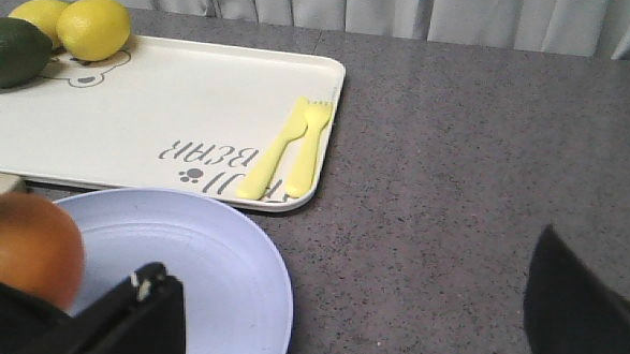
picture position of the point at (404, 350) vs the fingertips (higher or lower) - lower
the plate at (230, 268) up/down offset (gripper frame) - 0.130 metres down
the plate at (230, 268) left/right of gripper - left
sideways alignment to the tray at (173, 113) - 0.172 metres left
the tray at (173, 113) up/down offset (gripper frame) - 0.078 metres down
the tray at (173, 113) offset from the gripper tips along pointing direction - 0.406 metres
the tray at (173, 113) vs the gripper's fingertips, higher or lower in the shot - higher
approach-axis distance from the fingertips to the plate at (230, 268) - 0.211 metres
